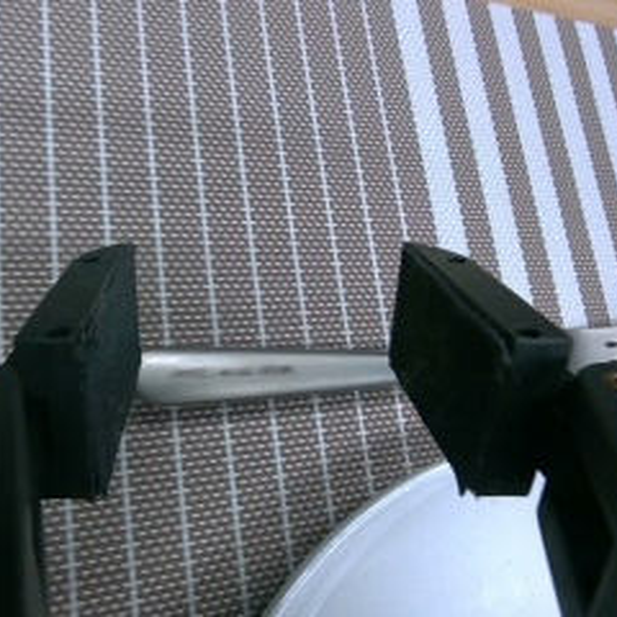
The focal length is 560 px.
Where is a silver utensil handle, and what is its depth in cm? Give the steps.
Pixel: (186, 376)
Opposite edges: (266, 350), (266, 397)
Span in pixels = 397 - 350 = 47 px
Physical span ≈ 1.2 cm
Distance = focal length × physical span / span in pixels = 560 × 1.2 / 47 = 14.3 cm
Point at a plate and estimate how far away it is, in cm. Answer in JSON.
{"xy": [435, 554], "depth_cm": 14.5}
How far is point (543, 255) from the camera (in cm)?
19.0
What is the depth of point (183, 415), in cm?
13.8
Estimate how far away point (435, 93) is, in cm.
19.1
